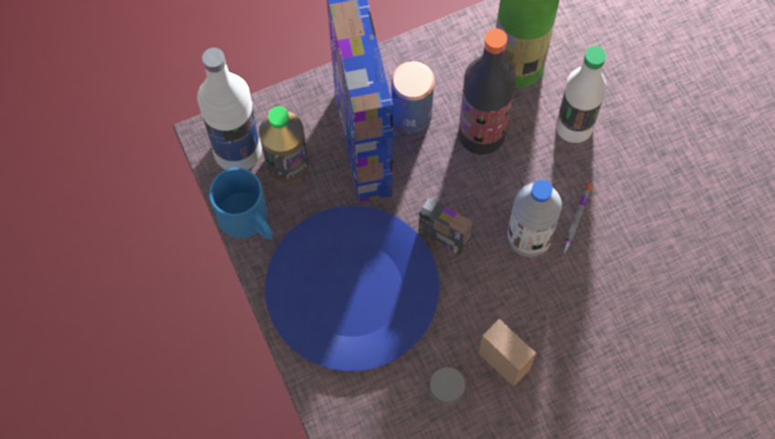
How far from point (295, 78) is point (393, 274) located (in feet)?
1.235

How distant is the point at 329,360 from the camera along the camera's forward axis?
190.1 centimetres

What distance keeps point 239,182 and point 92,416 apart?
2.678ft

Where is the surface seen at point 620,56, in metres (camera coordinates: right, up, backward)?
(0.382, 0.268, -2.108)

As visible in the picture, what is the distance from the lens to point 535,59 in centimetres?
200.8

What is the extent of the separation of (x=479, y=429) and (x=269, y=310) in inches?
14.14

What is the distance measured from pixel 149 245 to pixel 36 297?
0.254 meters

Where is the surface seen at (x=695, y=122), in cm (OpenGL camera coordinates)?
(49.4, 15.6, -206.2)

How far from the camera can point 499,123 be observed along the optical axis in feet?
6.390

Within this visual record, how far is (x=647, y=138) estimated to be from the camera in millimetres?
2051

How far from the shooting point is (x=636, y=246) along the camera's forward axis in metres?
1.983

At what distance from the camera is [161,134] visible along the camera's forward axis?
279.0 cm

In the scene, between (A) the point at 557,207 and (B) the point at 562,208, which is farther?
(B) the point at 562,208

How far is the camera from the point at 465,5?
9.547 ft

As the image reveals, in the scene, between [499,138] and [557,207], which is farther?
[499,138]

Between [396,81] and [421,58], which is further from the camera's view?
[421,58]

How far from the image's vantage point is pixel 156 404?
256.6 cm
